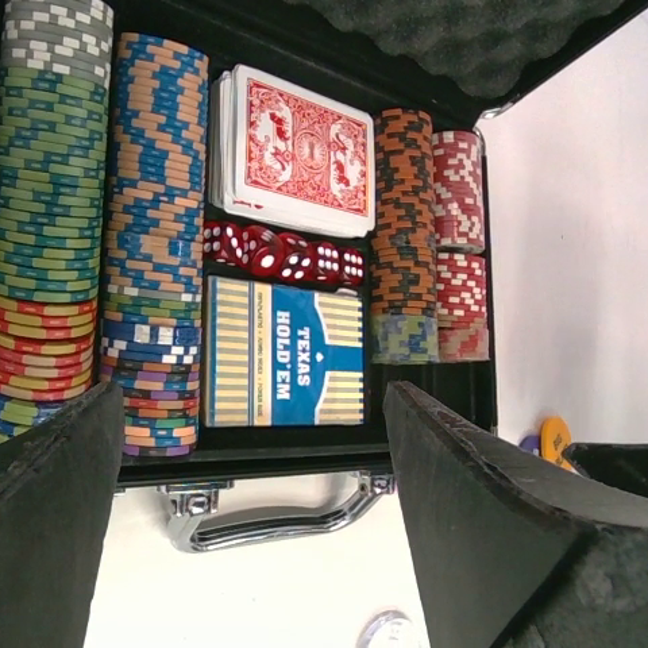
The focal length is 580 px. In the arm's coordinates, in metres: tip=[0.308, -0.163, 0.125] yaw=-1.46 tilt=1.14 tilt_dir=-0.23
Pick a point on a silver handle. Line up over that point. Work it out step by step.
Silver handle: at (267, 525)
Spot straight below the gripper: (93, 403)
Offset right in the picture ≈ 0.087 m
Offset up in the picture ≈ -0.059 m
Picture right, in the arm's axes = (cos(yaw), sin(yaw)) = (cos(-1.46), sin(-1.46)) = (0.111, -0.994)
Picture up, in the arm's axes = (-sin(yaw), cos(yaw)) = (0.994, 0.111)
Move = offset right · picture right + offset up · picture up = 0.087 · (0.111, -0.994) + (-0.059) · (0.994, 0.111) = (-0.049, -0.093) m
New position = tip + move = (0.308, -0.163) + (-0.049, -0.093) = (0.259, -0.256) m
Distance to move = √((-0.049)² + (-0.093)²) = 0.105 m
Lined up before the move (within 0.02 m)? 0.105 ≥ 0.02, so no
